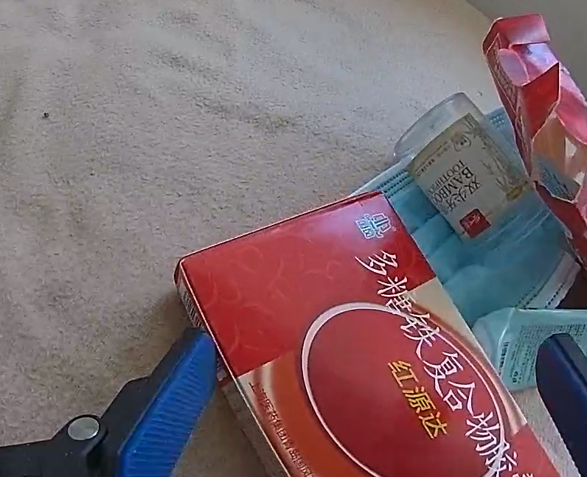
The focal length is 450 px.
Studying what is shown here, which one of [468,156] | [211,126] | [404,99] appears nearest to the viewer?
[468,156]

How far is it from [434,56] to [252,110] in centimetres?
13.6

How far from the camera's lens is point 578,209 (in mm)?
118

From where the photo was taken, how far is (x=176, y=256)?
0.157 meters

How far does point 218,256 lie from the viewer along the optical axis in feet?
0.432

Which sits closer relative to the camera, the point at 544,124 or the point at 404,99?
the point at 544,124

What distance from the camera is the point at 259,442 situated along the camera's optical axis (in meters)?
0.120

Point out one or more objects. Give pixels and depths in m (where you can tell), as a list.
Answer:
- flat red medicine box (370, 398): 0.121 m
- blue face mask (487, 251): 0.169 m
- beige-covered table (74, 102): 0.179 m
- clear bottle (459, 169)
- tall red carton (561, 169): 0.115 m

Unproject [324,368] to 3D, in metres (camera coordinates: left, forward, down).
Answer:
(-0.008, 0.122, 0.036)

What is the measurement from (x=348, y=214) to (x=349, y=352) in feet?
0.152

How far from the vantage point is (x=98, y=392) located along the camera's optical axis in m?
0.128

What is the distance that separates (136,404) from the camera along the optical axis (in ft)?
0.284

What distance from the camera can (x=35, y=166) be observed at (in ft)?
0.527

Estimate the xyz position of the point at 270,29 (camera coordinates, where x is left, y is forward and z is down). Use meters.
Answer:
(0.016, 0.233, -0.114)

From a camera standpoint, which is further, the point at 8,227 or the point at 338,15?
the point at 338,15

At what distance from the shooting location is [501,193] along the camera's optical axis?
16.0cm

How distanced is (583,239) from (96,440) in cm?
15.5

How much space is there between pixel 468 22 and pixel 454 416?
29.6cm
